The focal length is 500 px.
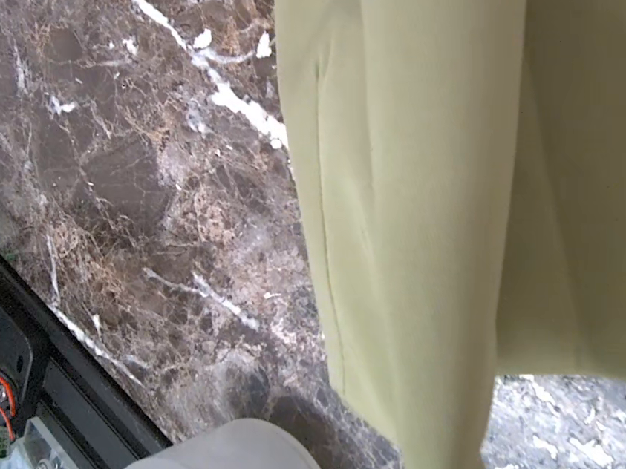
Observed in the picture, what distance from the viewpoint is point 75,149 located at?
1.078 feet

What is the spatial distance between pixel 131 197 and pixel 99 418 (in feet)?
0.395

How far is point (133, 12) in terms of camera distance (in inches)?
11.40

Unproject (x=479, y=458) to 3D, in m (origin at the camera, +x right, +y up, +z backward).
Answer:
(0.030, -0.039, -0.087)

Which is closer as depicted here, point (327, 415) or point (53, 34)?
point (327, 415)

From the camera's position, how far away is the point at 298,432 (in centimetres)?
22.7

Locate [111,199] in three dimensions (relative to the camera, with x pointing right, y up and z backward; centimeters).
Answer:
(-10.3, 1.8, -30.8)

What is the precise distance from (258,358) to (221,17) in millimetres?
147

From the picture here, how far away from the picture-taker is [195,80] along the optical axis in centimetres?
26.1

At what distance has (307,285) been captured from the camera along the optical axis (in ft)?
0.721

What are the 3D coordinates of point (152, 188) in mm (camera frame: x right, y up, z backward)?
(-77, 22, -286)

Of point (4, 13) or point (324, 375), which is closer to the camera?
point (324, 375)

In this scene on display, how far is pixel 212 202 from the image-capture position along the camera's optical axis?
256mm

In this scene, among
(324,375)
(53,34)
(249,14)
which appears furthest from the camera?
(53,34)

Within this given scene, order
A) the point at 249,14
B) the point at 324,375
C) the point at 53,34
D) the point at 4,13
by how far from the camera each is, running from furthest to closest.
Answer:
the point at 4,13
the point at 53,34
the point at 249,14
the point at 324,375

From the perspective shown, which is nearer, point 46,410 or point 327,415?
point 327,415

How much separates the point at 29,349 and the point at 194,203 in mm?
154

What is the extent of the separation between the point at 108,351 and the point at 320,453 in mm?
152

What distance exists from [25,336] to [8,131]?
0.403 ft

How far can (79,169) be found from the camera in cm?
32.7

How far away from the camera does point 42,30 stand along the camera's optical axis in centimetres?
34.6

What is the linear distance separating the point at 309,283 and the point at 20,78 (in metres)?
0.250

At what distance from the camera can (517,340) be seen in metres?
0.153
